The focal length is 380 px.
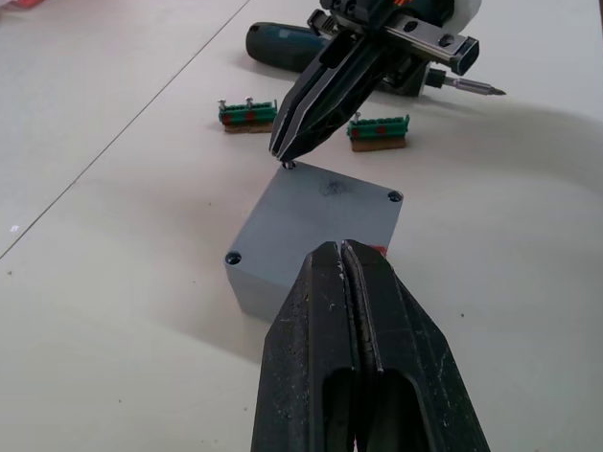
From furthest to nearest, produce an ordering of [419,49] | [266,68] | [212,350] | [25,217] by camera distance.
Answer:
[266,68] → [25,217] → [212,350] → [419,49]

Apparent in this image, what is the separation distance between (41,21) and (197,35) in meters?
0.197

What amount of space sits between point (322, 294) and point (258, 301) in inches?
5.18

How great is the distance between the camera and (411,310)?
0.069 m

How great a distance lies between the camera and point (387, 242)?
183 mm

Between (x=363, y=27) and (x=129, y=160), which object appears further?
(x=129, y=160)

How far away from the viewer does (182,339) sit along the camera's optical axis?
21.6 centimetres

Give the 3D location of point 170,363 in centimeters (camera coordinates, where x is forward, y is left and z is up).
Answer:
(20.9, 7.3, -7.6)

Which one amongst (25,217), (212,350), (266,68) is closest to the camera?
(212,350)

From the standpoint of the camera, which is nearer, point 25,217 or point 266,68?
point 25,217

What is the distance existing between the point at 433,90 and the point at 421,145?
78 millimetres

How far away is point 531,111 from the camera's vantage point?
0.335m

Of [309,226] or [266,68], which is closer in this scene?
[309,226]

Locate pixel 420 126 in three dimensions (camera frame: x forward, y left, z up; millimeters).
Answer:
(323, -102, 85)

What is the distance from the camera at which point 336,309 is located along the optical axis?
66 millimetres

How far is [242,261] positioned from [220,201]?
0.361 ft

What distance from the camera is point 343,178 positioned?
8.10 inches

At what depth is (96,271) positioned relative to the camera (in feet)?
0.805

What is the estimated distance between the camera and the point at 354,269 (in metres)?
0.078

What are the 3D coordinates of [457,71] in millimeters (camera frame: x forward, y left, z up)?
(164, -69, 68)

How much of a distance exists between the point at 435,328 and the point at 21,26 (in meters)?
0.570

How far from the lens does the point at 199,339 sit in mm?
216

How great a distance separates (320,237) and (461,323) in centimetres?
10.5
